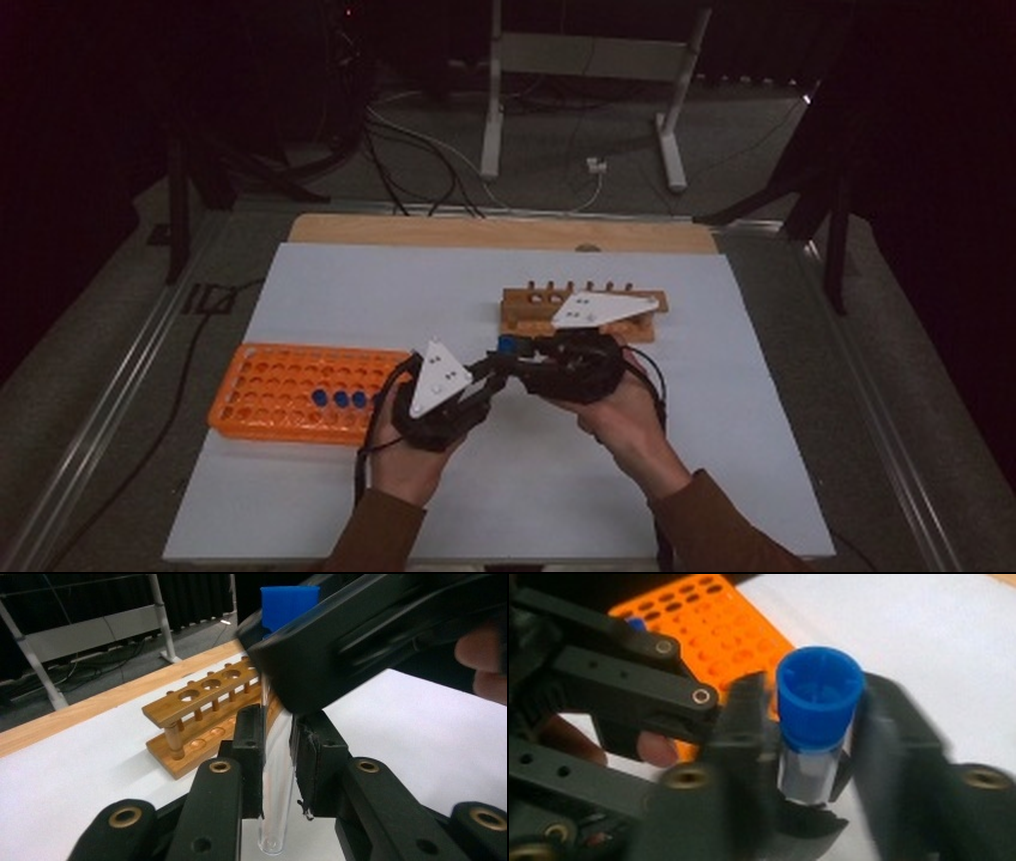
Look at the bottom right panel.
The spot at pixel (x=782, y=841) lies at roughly 11.4cm from the camera.
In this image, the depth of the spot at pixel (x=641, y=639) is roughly 14.7cm.
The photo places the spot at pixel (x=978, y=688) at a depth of 35.3cm.
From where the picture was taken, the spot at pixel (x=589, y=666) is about 14.0cm away.
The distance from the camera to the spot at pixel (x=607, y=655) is 14.9cm.
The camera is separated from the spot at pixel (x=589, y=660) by 14.0cm.
